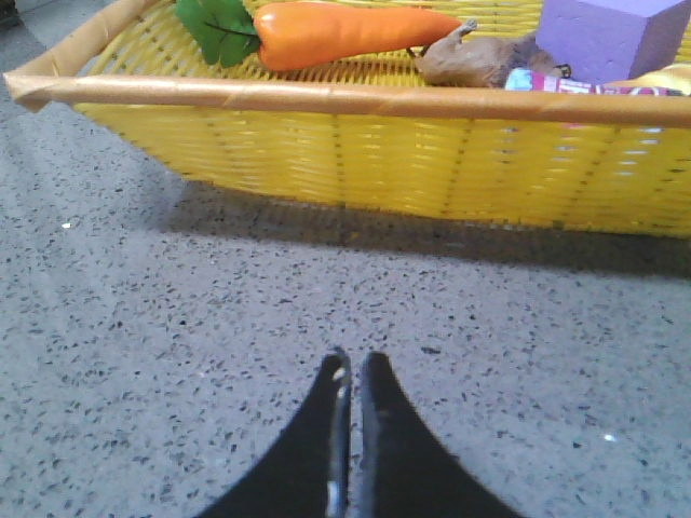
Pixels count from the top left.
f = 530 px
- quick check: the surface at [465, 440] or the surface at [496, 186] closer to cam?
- The surface at [465, 440]
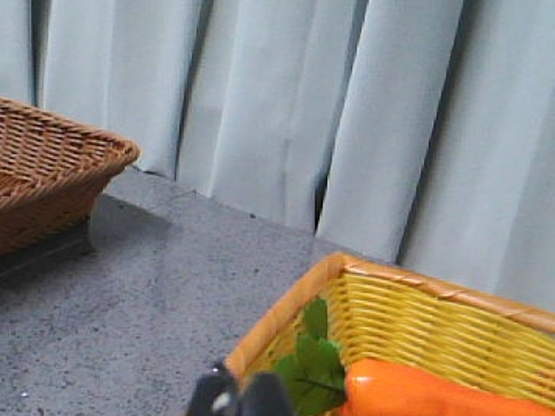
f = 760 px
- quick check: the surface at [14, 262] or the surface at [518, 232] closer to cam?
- The surface at [14, 262]
